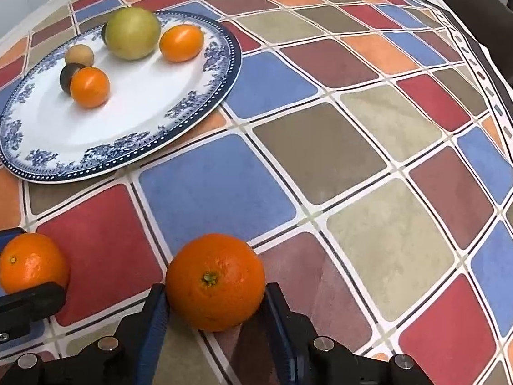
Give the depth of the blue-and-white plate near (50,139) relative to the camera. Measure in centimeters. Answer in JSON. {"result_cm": 17.8}
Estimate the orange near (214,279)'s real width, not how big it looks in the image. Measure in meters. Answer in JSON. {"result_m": 0.038}
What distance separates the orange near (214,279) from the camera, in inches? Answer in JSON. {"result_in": 3.9}
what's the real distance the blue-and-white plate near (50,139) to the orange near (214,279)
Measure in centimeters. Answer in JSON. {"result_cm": 16.6}
